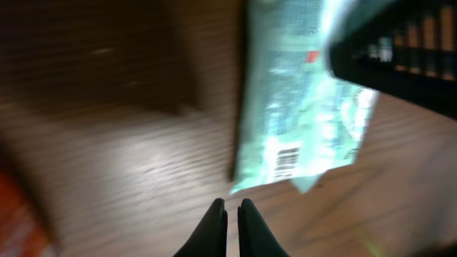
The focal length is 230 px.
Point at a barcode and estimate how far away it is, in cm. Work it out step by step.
Position in the image: (288, 154)
Edges: (276, 162), (295, 165)
Apparent span = sqrt((295 - 276)^2 + (165 - 162)^2) = 19 px
Actual span: about 1.1 cm
Distance from the camera = focal length * actual span / apparent span = 230 * 1.1 / 19 = 13.3 cm
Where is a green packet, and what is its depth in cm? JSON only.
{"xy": [307, 108], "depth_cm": 11.6}
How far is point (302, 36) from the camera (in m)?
0.10
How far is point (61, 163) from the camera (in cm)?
10.8
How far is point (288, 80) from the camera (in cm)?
10.9
